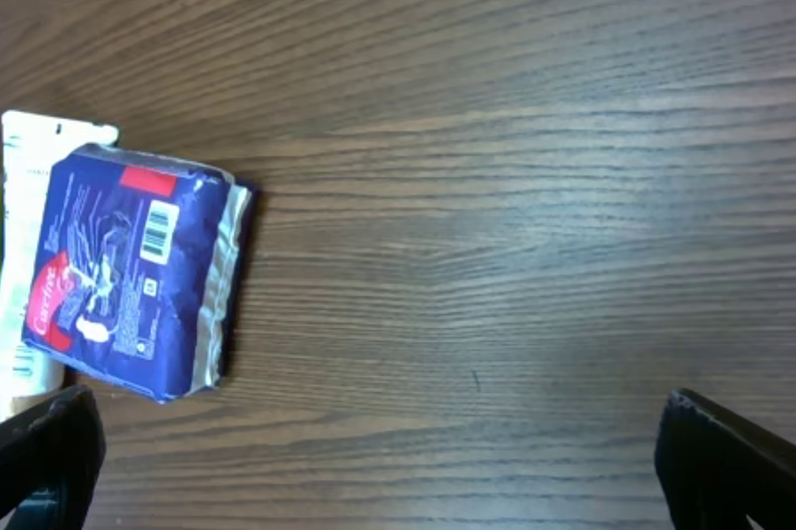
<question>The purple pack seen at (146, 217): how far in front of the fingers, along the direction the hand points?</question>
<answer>21.3 cm</answer>
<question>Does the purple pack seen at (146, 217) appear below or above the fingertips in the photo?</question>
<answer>Above</answer>
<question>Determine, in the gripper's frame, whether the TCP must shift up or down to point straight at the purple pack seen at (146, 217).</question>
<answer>Down</answer>
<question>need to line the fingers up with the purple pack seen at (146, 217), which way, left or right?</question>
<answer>Left</answer>
